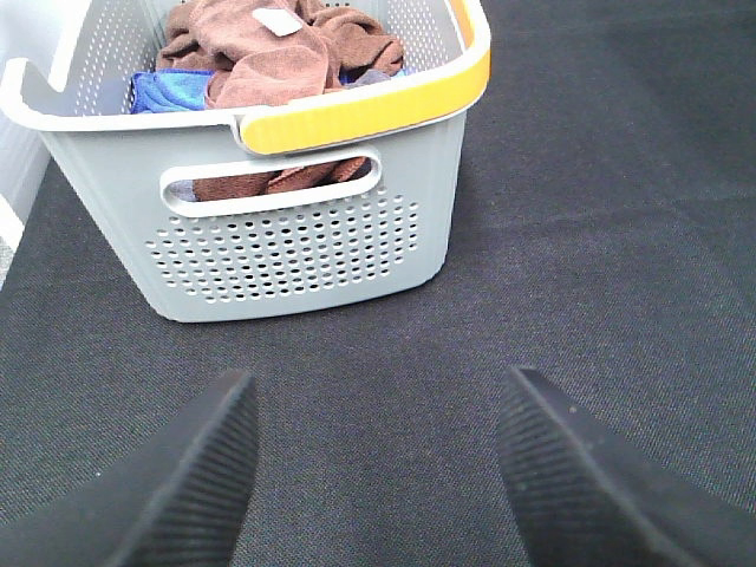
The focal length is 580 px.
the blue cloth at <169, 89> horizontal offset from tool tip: Left 166 millimeters.
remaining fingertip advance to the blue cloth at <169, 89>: 407 millimeters.
